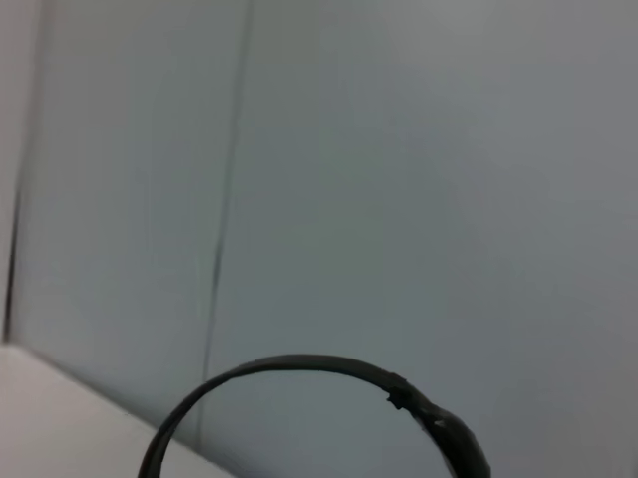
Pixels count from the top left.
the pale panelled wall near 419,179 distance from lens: 443 millimetres
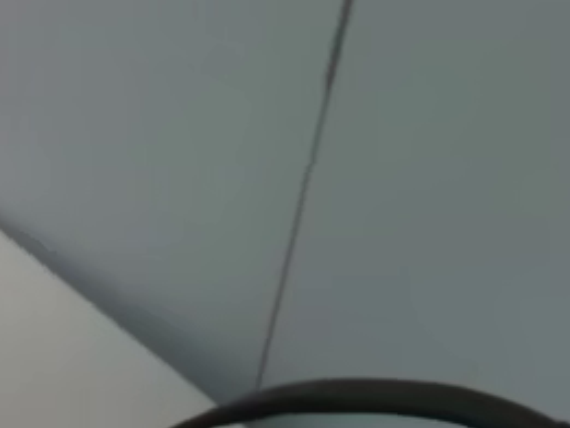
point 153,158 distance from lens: 663 millimetres
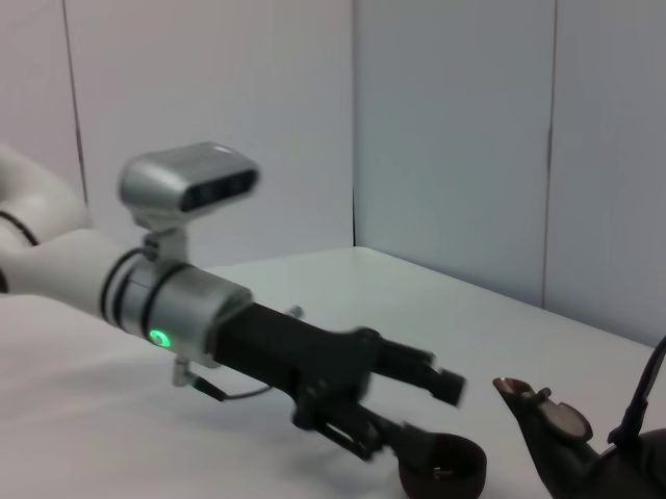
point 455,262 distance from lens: 837 millimetres
